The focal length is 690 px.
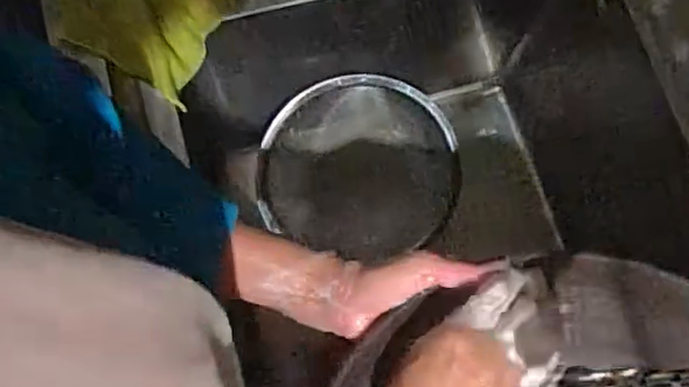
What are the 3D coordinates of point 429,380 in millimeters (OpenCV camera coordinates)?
(52, 114, 423)

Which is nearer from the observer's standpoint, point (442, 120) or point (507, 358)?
point (507, 358)

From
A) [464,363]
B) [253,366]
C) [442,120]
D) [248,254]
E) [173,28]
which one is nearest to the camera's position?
[464,363]

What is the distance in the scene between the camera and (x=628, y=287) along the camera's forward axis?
46.7cm

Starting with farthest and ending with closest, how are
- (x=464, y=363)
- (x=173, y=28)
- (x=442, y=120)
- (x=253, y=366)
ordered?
(x=442, y=120)
(x=253, y=366)
(x=173, y=28)
(x=464, y=363)

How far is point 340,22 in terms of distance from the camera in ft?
2.29

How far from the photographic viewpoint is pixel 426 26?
71.3 centimetres

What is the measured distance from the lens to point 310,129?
0.83 meters

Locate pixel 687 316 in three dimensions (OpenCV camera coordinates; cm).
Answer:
(22.7, 8.2, 45.8)

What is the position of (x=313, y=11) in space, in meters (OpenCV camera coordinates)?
(-0.030, -0.179, 0.677)

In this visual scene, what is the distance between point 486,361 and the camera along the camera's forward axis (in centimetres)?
42.4

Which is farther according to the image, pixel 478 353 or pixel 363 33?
pixel 363 33

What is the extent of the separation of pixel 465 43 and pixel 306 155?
0.24m

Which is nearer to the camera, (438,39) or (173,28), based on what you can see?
(173,28)

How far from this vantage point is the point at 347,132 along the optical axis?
0.83 metres

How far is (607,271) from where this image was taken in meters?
0.47

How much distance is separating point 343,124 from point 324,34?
146 mm

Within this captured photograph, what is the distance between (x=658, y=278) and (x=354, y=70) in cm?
39.7

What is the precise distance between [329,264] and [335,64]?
0.31 meters

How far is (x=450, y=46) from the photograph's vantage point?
2.402 ft

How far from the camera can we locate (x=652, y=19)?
629 mm

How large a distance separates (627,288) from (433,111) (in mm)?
369

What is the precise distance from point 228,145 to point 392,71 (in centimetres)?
23.2
